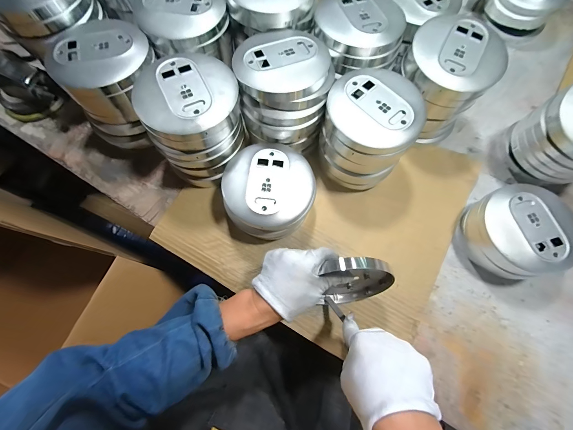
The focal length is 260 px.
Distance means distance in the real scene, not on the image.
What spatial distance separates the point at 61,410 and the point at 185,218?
0.28 meters

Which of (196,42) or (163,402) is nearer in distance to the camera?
(163,402)

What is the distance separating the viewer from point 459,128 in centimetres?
51.2

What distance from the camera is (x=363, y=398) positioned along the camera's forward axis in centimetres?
23.7

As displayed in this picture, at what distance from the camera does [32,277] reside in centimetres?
82.8

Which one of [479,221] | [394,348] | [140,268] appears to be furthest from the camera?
[140,268]

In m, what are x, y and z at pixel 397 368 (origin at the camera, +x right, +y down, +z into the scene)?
(0.103, 0.142, 0.242)

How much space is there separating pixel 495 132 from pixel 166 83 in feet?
1.95

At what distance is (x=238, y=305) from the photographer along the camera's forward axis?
313mm

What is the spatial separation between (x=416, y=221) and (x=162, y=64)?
45.3 cm

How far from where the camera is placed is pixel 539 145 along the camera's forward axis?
1.385 feet

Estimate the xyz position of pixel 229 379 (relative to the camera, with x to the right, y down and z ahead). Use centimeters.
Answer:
(-9.2, 26.8, 42.5)

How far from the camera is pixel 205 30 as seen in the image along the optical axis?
1.286ft

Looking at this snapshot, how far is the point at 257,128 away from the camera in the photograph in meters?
0.42

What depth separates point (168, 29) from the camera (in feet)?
1.27

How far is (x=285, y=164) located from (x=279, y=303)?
0.20m

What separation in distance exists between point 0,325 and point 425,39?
130.0 cm

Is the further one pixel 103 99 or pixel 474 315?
pixel 474 315

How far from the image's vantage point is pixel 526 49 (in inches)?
22.20

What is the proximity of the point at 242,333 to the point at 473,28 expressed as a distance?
525 millimetres

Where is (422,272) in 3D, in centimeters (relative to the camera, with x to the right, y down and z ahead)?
(22.4, 9.6, 43.1)

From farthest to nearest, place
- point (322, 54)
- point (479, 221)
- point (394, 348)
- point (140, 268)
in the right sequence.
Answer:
point (140, 268)
point (479, 221)
point (322, 54)
point (394, 348)

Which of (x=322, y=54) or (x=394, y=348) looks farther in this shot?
(x=322, y=54)
